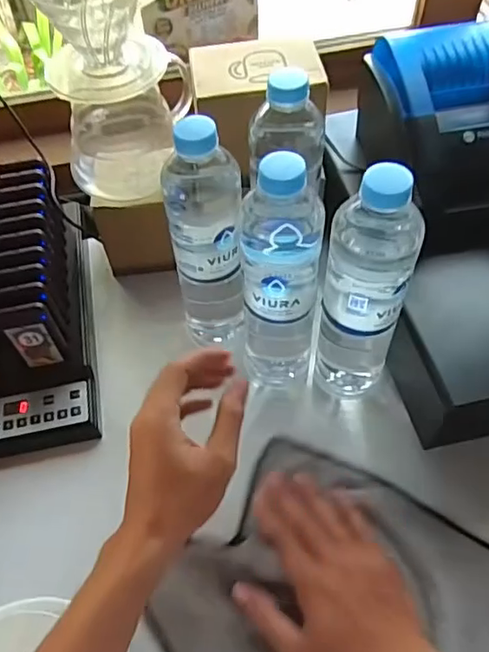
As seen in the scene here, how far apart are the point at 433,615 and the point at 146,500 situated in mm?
231

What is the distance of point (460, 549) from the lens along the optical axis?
0.434m

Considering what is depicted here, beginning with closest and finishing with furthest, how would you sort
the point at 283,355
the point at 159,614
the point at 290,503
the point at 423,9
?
the point at 159,614, the point at 290,503, the point at 283,355, the point at 423,9

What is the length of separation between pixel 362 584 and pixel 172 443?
0.579 feet

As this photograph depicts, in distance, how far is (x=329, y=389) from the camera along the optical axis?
526 mm

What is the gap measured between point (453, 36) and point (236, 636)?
0.527 metres

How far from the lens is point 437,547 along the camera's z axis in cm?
43.2

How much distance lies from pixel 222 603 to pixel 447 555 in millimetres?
176

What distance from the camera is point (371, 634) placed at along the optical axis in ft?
1.220

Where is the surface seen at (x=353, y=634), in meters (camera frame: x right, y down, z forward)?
(0.074, 0.210, 0.375)

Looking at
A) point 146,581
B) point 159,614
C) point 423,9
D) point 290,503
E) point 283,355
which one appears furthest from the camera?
point 423,9

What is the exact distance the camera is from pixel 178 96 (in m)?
0.557

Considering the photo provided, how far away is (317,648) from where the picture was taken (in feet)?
1.250

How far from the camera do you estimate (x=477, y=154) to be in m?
0.477

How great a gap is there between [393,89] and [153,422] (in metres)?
0.357

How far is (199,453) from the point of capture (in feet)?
1.165

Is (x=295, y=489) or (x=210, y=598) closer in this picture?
(x=210, y=598)

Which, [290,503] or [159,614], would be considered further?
[290,503]

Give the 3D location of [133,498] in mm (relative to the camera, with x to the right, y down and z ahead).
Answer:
(-73, 113, 359)

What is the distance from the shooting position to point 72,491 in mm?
484

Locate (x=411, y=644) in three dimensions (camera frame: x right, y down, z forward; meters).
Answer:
(0.110, 0.211, 0.366)

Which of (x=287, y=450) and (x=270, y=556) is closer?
(x=270, y=556)

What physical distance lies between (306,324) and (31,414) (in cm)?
26.2
